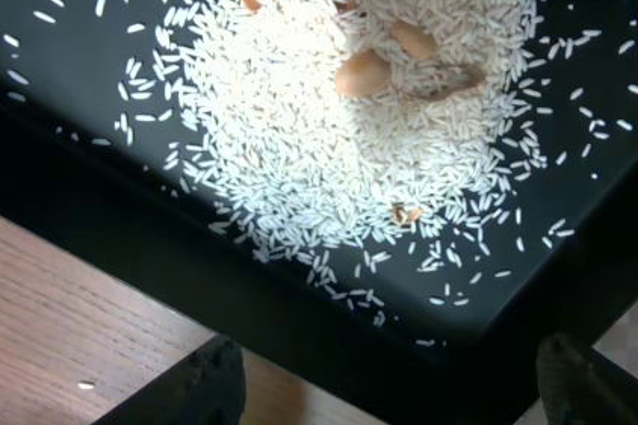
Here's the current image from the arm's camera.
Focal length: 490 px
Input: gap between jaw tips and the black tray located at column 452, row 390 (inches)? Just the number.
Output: 5.0
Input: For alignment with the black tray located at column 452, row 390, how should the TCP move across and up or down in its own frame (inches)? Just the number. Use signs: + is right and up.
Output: [1.1, -3.8]
